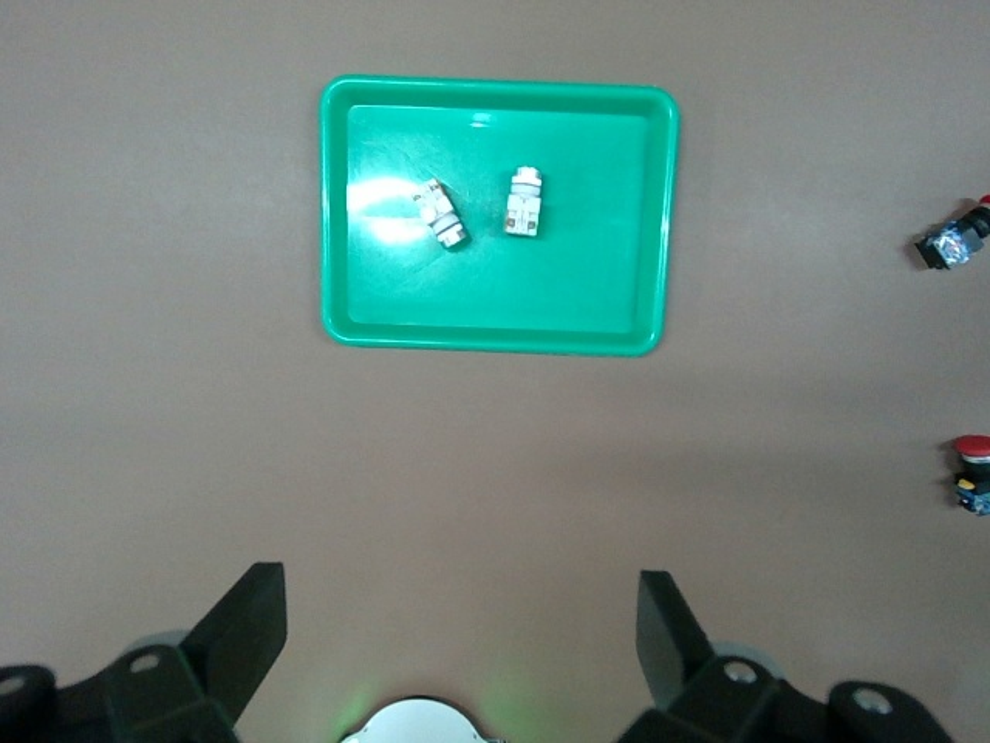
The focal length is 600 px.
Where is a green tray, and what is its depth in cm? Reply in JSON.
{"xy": [579, 287], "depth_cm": 61.0}
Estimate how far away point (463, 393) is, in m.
0.63
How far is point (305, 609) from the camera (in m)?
0.67
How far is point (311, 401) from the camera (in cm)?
63.0
